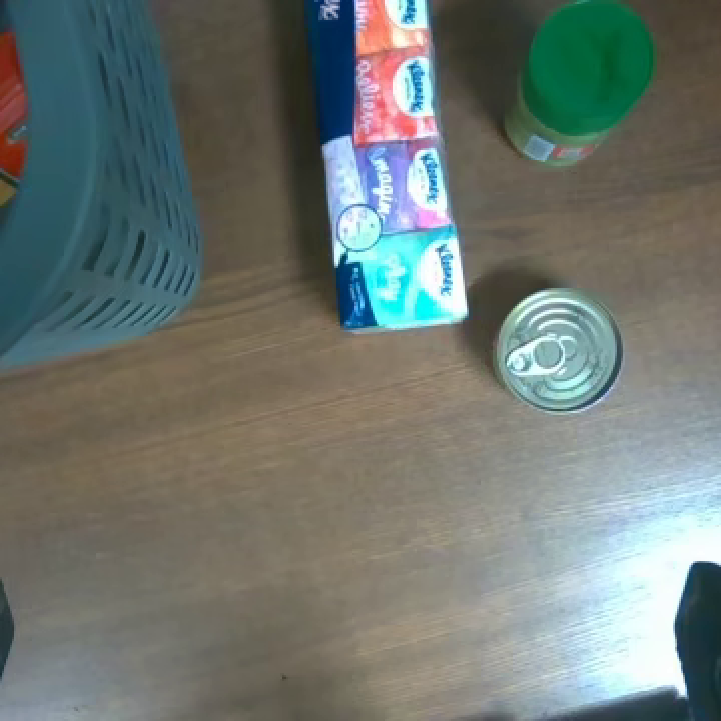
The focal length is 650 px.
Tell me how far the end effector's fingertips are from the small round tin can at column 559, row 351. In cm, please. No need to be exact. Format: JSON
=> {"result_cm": 33}
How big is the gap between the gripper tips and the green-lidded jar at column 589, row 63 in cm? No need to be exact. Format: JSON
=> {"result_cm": 34}
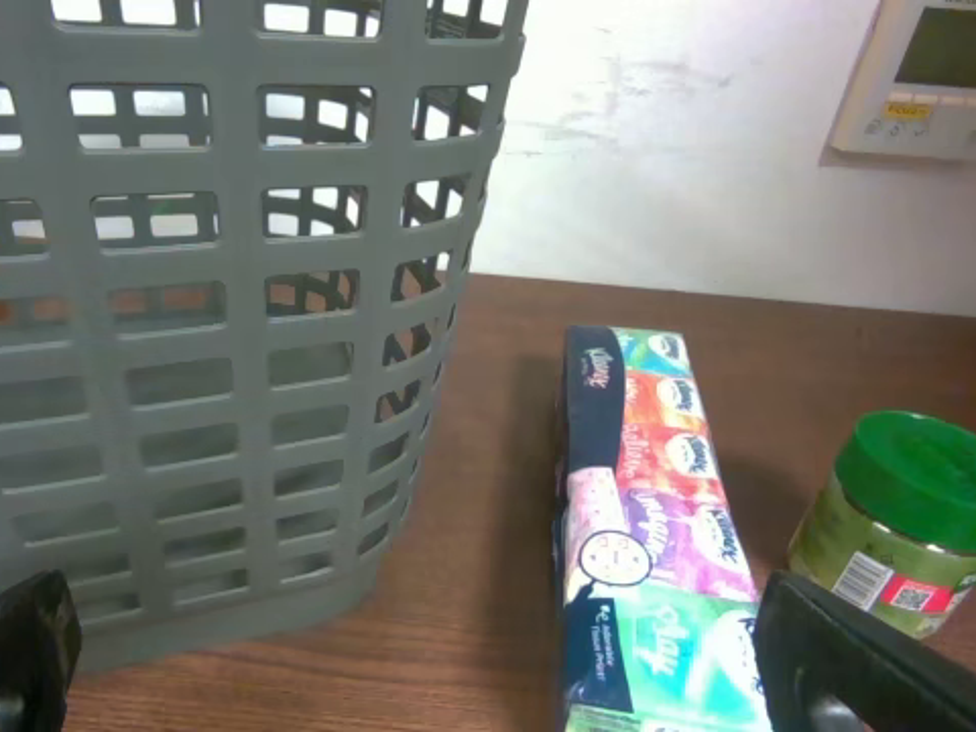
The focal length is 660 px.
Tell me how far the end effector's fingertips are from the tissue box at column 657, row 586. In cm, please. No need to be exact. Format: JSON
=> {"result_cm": 18}
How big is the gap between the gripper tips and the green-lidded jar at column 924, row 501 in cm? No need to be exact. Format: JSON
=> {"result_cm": 26}
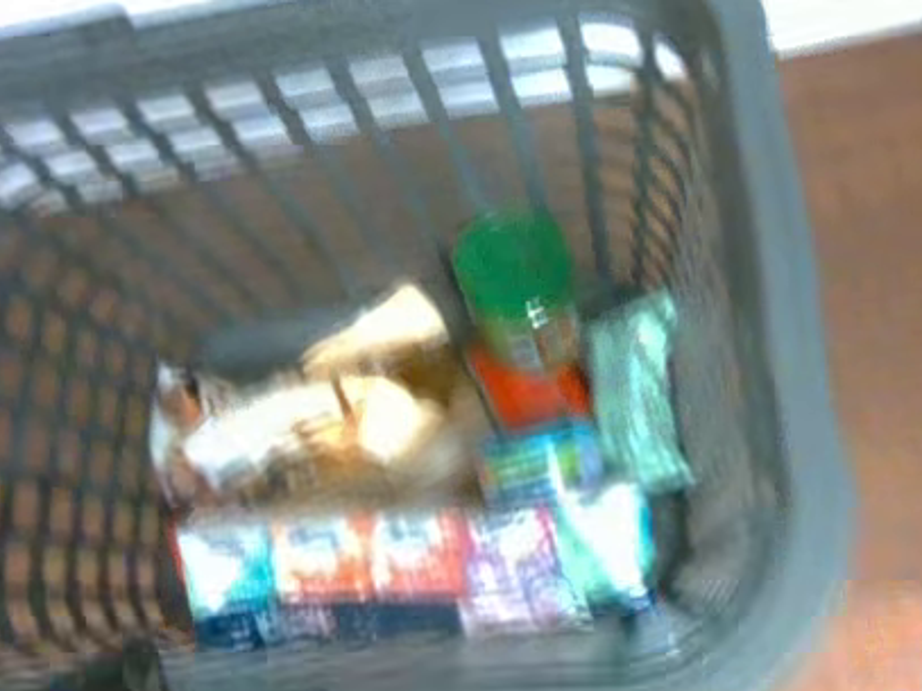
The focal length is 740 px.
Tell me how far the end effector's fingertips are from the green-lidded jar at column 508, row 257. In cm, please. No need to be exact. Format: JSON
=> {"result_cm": 36}
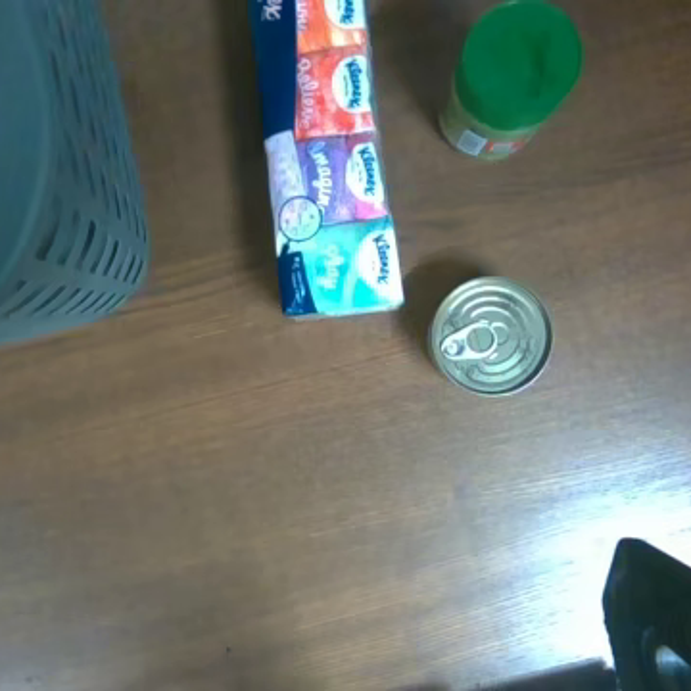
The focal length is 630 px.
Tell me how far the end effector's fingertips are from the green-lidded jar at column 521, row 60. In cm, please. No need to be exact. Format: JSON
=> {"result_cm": 34}
